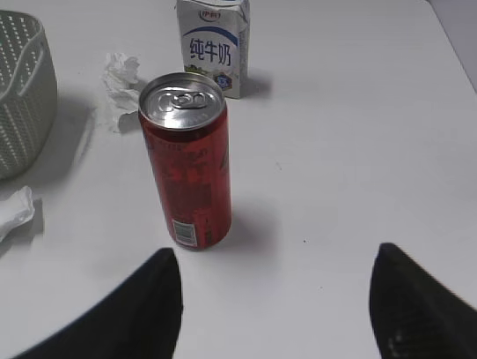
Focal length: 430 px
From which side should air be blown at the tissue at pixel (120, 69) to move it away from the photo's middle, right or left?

right

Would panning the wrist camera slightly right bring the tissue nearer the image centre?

no

